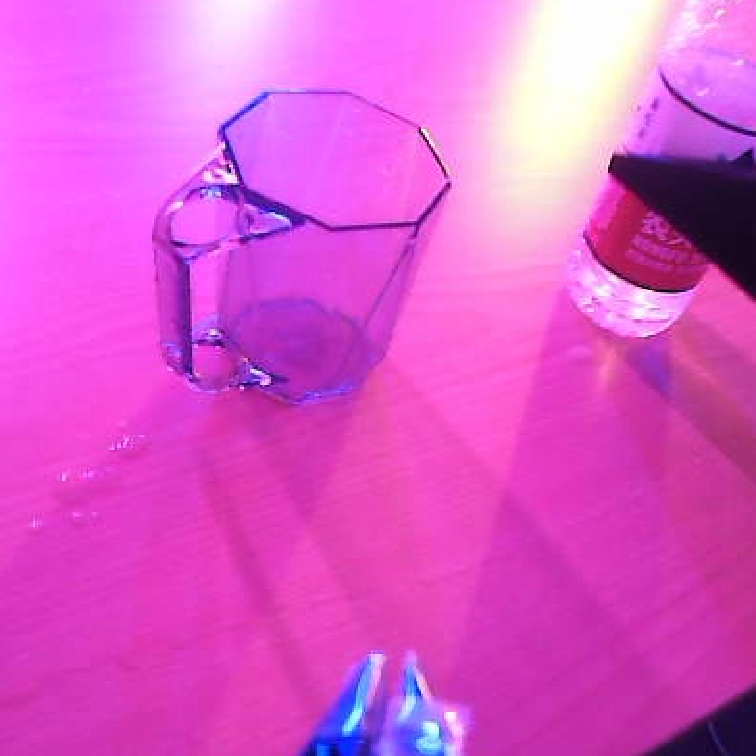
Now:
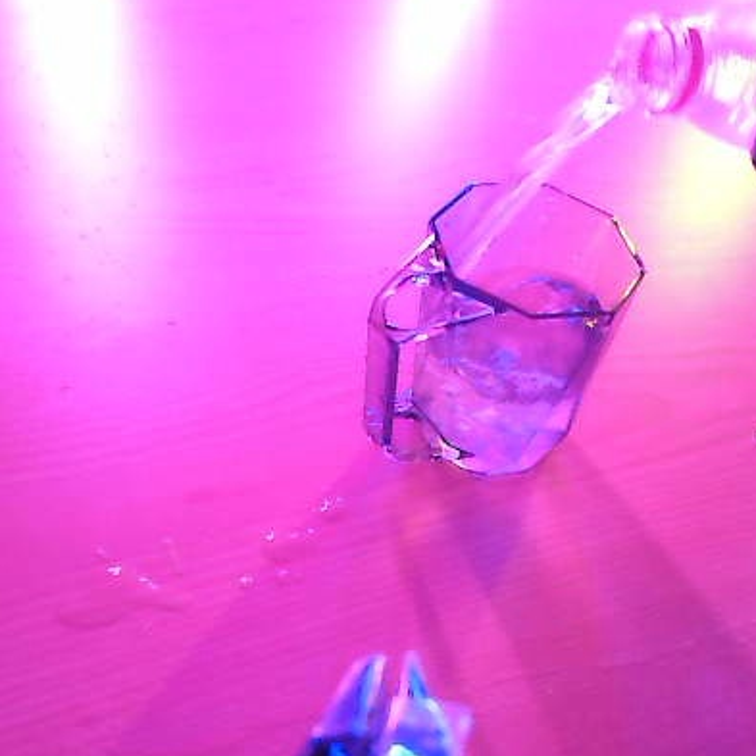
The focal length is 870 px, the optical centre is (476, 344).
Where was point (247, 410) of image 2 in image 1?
[32, 345]
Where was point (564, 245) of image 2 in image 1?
[371, 158]
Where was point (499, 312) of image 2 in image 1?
[297, 225]
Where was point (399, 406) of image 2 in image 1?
[202, 333]
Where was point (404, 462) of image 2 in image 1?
[211, 392]
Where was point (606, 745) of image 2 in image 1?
[427, 654]
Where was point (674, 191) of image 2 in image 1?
[495, 111]
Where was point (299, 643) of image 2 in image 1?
[98, 585]
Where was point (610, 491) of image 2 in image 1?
[431, 410]
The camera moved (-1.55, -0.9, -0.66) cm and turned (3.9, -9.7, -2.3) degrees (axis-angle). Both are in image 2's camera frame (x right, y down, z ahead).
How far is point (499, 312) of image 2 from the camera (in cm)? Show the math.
Match in image 1: (297, 225)
Lens distortion: small
Without the rotation = (297, 225) rotated by (-3.9, 9.7, 2.3) degrees = (451, 283)
Disparity in x = 451 - 499 = -48 px
Pixels from centre = 451 - 476 = -25 px
Depth = (focal length * move right - pixels from centre * move ahead) / disparity = (870 * (-1.55) - (-25) * (-0.66)) / (-48) = (-1348.5 - 16.5) / (-48) = -1365 / (-48) = 28.4 cm
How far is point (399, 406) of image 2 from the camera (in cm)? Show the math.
Match in image 1: (202, 333)
Lens distortion: small
Without the rotation = (202, 333) rotated by (-3.9, 9.7, 2.3) degrees = (356, 384)
Disparity in x = 356 - 399 = -43 px
Pixels from centre = 356 - 476 = -120 px
Depth = (focal length * move right - pixels from centre * move ahead) / disparity = (870 * (-1.55) - (-120) * (-0.66)) / (-43) = (-1348.5 - 79.2) / (-43) = -1427.7 / (-43) = 33.2 cm
